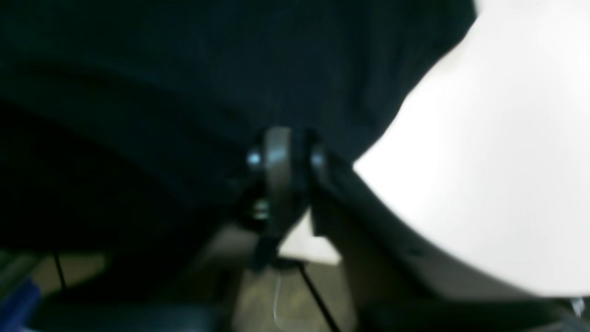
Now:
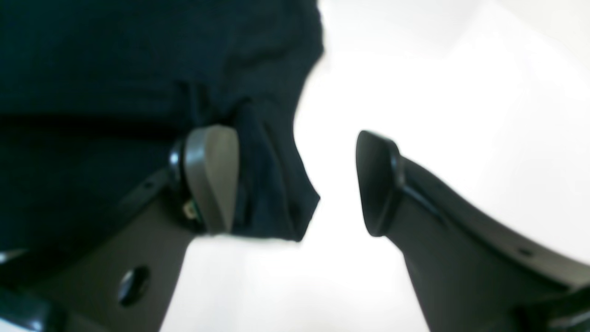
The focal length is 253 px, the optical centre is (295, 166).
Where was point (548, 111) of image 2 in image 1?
out of view
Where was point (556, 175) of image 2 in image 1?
out of view
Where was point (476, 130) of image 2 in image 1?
out of view
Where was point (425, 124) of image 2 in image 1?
out of view
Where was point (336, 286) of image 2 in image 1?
[473, 126]
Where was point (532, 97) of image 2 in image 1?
out of view
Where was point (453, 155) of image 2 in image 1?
out of view
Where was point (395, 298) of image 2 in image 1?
[518, 165]
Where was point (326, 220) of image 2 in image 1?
[486, 42]
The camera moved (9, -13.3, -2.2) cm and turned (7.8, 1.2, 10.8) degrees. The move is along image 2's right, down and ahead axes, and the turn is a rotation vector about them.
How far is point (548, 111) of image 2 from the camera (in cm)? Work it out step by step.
Same point in image 1: out of view, so can't triangulate
Depth by eye ≈ 32.6 cm
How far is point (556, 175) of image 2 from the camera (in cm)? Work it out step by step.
Same point in image 1: out of view, so can't triangulate
Depth by eye ≈ 33.3 cm
